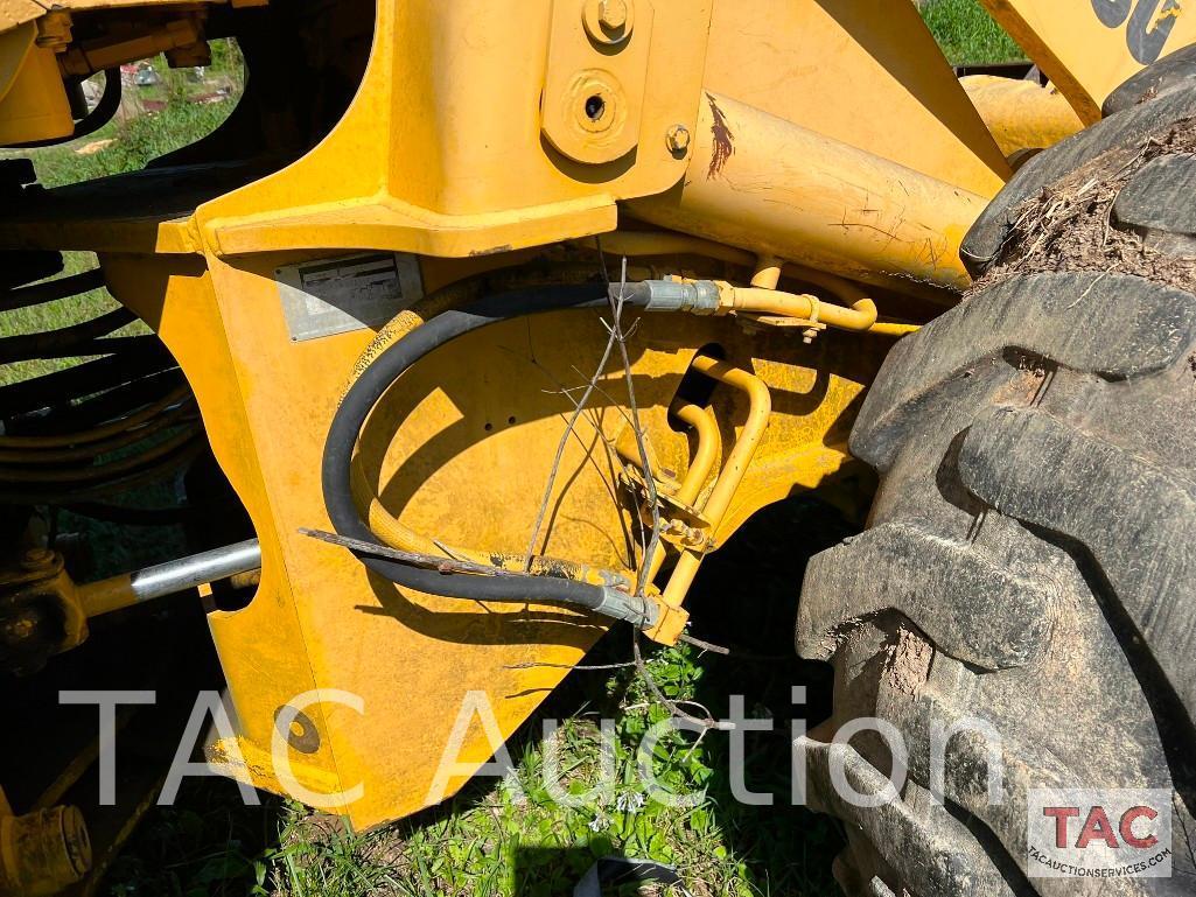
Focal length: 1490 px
Input: Estimate the distance between the camera and the data plate sticker at pixel (347, 293). Use feet. Leave out the unit.
Output: 5.9
Input: The yellow hydraulic tube at pixel (746, 260) — depth? Use feet. Leave out the unit.
Output: 6.5
Input: I'm wondering how far the chrome cylinder rod at pixel (195, 570) is from the yellow hydraulic tube at pixel (746, 260). Use feet. Leave out the unit.
Output: 2.7
